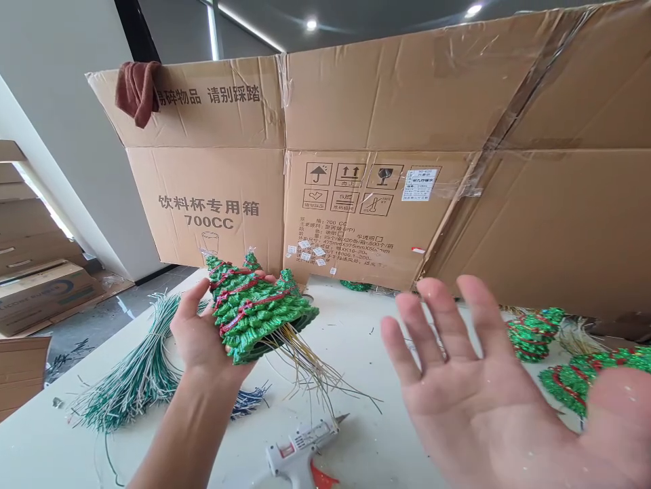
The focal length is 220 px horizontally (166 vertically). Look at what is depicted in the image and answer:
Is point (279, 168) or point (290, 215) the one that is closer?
point (279, 168)

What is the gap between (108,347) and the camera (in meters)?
0.397

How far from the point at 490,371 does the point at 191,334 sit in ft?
0.788

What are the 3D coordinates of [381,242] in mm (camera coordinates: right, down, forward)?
(133, -7, 574)

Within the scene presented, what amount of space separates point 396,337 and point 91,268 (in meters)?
2.374

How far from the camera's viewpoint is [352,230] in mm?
570

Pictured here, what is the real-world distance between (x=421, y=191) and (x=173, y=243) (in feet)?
2.500

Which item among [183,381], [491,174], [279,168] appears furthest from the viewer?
[279,168]

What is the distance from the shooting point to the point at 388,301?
2.286 feet

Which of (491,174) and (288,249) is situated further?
(288,249)

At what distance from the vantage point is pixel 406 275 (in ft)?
2.007

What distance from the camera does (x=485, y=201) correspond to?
49.9 cm

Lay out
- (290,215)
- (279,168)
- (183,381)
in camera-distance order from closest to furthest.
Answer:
(183,381)
(279,168)
(290,215)

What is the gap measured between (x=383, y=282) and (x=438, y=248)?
0.602 feet

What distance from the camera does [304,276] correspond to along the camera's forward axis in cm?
68.4

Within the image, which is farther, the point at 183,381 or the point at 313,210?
the point at 313,210

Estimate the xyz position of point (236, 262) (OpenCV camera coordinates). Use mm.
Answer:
(-301, 79, 681)

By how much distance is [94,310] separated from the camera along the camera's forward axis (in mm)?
1271

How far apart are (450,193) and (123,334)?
83.3 cm

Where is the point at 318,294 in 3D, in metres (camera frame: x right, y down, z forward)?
(-0.026, 0.202, 0.667)

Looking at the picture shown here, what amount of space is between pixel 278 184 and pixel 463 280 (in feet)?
1.571

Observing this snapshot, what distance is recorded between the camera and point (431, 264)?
606 mm

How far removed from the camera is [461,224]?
0.533m
